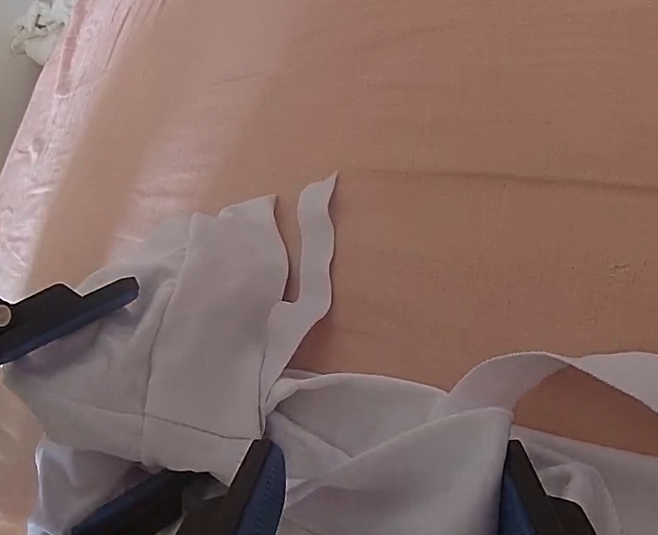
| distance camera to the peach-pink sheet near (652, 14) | 13.0 cm. |
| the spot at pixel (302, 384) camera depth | 15.7 cm. |
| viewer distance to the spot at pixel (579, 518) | 8.0 cm. |
